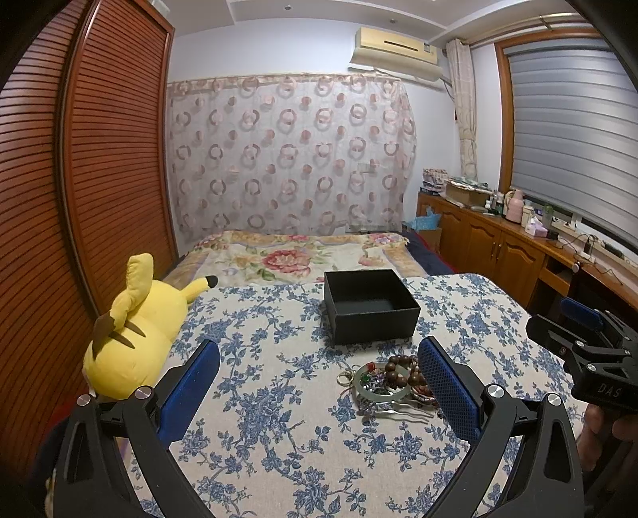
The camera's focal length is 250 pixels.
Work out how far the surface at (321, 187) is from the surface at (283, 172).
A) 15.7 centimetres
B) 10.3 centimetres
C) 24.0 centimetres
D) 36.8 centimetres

D

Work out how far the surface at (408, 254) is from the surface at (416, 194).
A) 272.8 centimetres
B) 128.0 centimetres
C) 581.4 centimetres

B

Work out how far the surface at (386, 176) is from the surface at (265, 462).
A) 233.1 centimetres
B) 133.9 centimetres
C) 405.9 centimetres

A

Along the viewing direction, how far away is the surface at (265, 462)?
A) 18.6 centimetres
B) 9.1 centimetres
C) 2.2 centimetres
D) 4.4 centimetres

A

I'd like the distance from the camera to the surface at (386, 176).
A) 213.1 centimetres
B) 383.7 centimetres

A

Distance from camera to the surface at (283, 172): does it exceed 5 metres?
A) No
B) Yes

A

